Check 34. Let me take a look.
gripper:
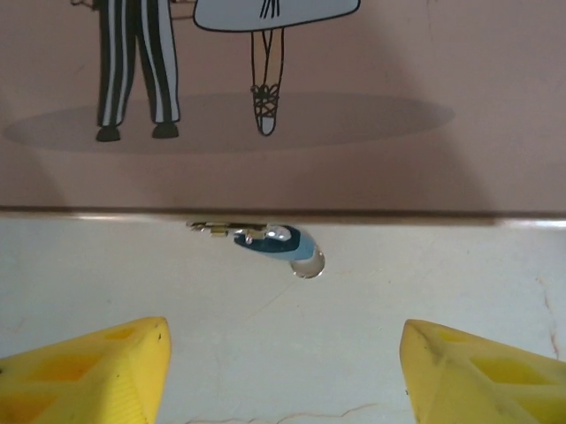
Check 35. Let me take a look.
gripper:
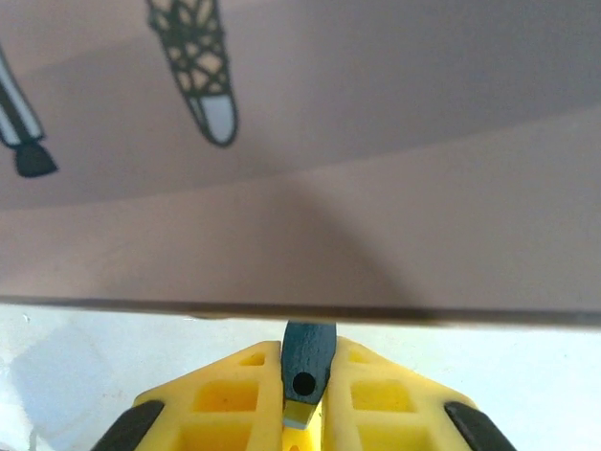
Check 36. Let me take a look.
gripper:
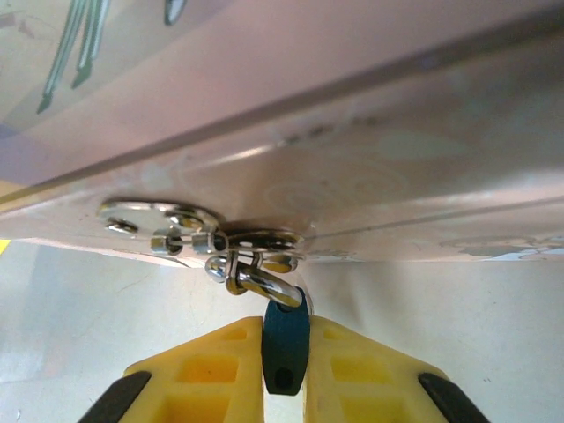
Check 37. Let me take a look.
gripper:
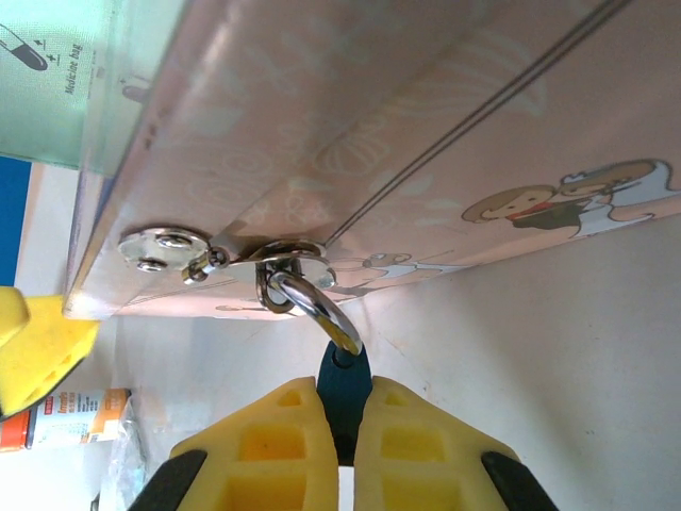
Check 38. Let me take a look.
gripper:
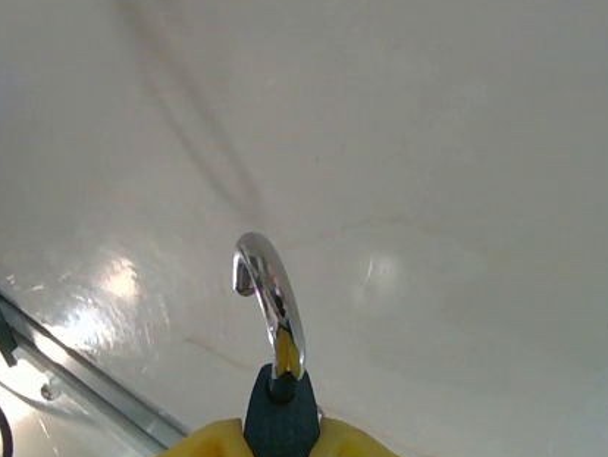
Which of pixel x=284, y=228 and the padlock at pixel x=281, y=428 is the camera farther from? pixel x=284, y=228
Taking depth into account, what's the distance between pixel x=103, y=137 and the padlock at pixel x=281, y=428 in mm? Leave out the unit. 90
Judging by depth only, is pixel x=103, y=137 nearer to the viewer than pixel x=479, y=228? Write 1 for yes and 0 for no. 0
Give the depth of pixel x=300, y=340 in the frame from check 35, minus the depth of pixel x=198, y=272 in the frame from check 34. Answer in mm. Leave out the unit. -93
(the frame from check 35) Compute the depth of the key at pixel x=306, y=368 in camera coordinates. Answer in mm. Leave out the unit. 75
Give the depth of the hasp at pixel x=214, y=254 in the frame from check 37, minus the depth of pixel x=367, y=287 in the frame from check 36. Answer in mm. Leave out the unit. -28
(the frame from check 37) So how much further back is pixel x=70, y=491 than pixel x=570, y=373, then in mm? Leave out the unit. 501
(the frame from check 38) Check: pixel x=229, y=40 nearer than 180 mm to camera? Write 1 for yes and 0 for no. 1
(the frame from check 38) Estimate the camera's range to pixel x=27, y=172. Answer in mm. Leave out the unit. 182
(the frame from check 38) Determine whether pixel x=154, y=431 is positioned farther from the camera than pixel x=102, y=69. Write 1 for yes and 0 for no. 1
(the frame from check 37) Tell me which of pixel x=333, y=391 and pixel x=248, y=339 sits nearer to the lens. pixel x=333, y=391
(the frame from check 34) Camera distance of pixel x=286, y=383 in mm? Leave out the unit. 165
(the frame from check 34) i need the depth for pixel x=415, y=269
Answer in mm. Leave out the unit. 152
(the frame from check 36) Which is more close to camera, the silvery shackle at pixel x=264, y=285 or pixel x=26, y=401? silvery shackle at pixel x=264, y=285
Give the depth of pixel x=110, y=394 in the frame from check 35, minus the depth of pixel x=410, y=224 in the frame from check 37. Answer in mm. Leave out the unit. 161
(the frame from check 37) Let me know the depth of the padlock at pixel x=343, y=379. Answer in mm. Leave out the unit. 89
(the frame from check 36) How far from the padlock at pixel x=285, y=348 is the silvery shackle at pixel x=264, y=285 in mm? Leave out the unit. 15
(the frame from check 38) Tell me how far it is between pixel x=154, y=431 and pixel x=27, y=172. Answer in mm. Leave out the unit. 136
